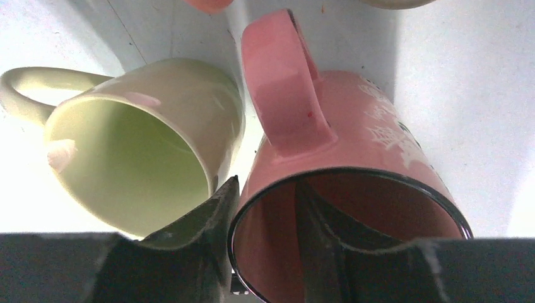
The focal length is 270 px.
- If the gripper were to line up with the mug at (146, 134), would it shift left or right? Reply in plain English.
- Relative to the gripper, the mug at (146, 134) is on the left.
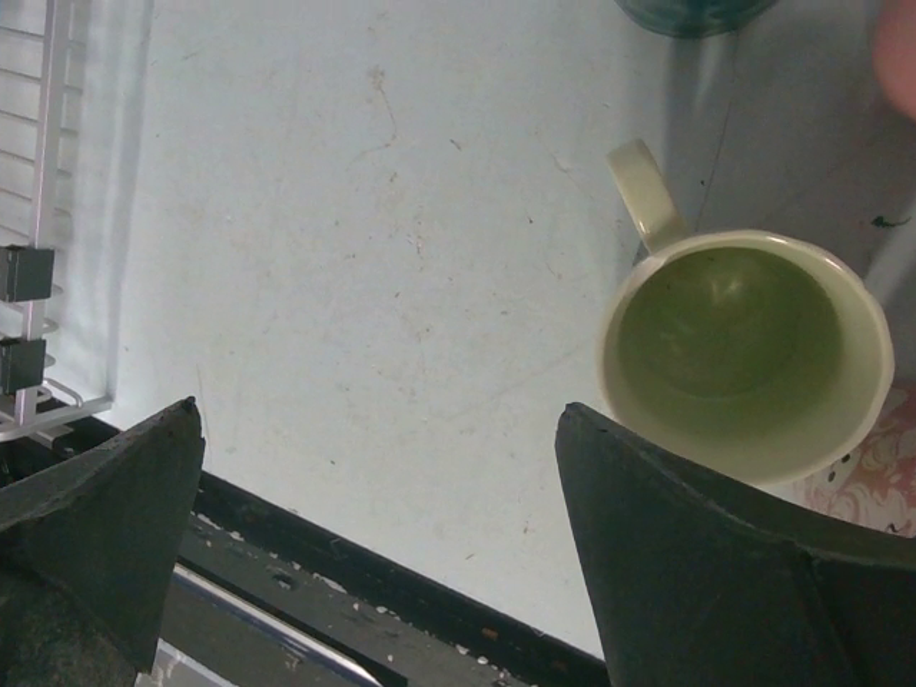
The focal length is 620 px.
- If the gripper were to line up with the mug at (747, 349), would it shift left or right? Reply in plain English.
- Relative to the gripper, the mug at (747, 349) is on the right.
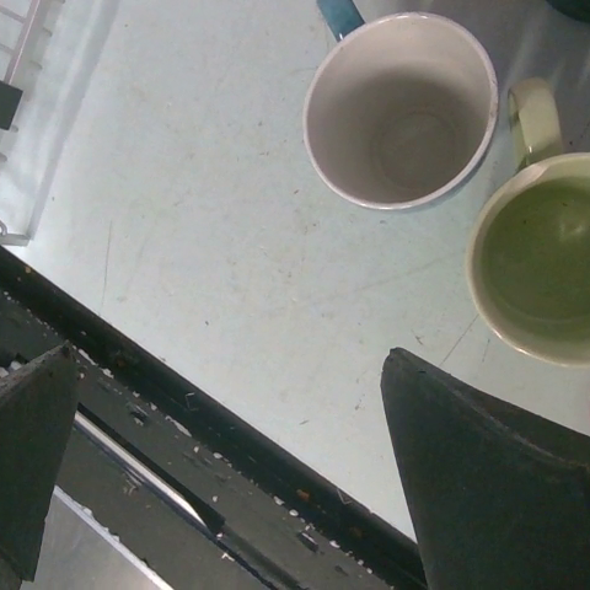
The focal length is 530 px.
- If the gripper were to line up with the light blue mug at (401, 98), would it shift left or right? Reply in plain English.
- Relative to the gripper, the light blue mug at (401, 98) is on the right.
